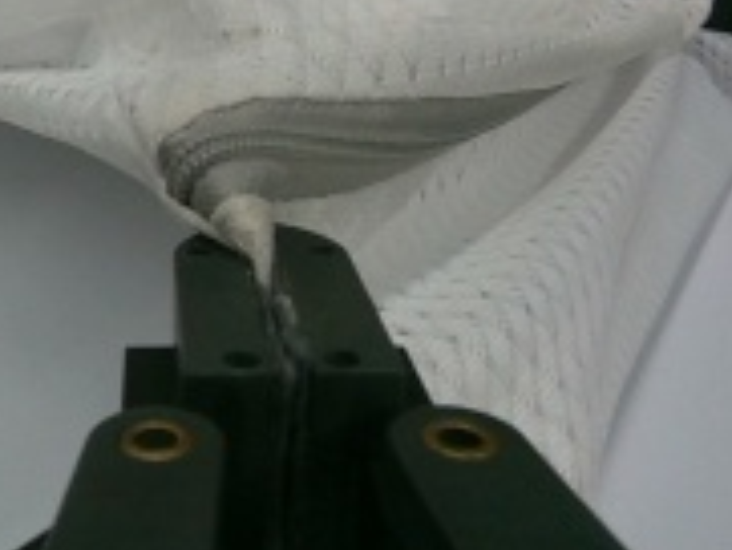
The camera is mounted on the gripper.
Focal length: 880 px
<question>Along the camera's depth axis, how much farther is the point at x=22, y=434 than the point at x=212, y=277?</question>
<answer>Approximately 10.9 cm</answer>
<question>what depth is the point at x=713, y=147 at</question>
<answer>Approximately 37.4 cm</answer>
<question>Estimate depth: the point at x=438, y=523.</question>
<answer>Approximately 6.4 cm</answer>
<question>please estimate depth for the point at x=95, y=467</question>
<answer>Approximately 6.6 cm</answer>
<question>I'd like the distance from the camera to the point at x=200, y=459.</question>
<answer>Approximately 6.9 cm</answer>
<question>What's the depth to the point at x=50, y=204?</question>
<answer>Approximately 25.9 cm</answer>
